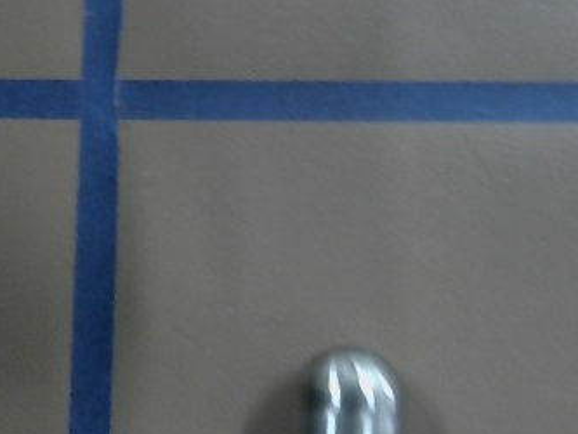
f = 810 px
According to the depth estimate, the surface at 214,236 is nineteen centimetres from the camera.
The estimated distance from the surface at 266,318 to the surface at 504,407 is six centimetres.
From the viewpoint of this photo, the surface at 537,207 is nineteen centimetres away.
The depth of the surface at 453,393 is nineteen centimetres.
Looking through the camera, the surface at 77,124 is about nineteen centimetres away.
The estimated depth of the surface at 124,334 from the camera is nineteen centimetres.
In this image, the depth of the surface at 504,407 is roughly nineteen centimetres.
